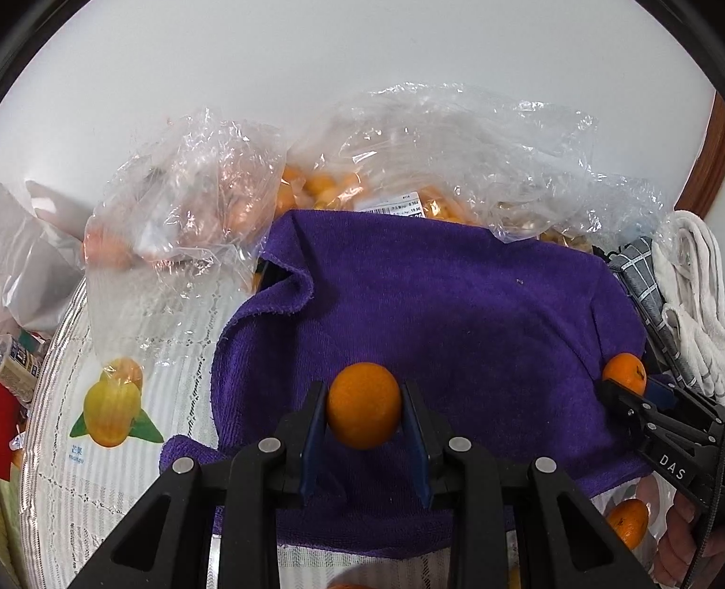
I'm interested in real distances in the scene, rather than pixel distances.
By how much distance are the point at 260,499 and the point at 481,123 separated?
1.020 feet

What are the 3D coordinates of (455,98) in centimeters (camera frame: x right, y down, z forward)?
(8.5, -18.5, 21.8)

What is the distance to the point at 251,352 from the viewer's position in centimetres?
13.2

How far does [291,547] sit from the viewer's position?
3.84 inches

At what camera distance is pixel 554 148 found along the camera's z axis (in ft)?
0.73

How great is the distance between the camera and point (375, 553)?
9.5 centimetres

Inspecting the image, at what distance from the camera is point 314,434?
0.08 meters

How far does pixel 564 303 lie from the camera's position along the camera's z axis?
8.64 inches

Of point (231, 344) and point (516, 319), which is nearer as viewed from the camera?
point (231, 344)

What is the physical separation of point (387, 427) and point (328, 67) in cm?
29.4

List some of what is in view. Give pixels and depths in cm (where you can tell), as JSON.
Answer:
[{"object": "purple cloth", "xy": [462, 329], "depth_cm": 19.2}, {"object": "fruit-print tablecloth", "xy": [108, 413]}, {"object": "small smooth orange fruit", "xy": [362, 406], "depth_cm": 10.0}]

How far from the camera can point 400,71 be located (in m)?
0.22

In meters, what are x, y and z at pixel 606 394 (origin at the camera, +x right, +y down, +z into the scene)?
(0.180, 0.069, 0.149)

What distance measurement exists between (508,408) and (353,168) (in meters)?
0.21

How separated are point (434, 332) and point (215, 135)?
0.23m

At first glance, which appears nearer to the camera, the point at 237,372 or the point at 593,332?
the point at 237,372

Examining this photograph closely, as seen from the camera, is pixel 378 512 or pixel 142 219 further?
pixel 142 219

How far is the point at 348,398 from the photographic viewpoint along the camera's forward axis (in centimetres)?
10.2
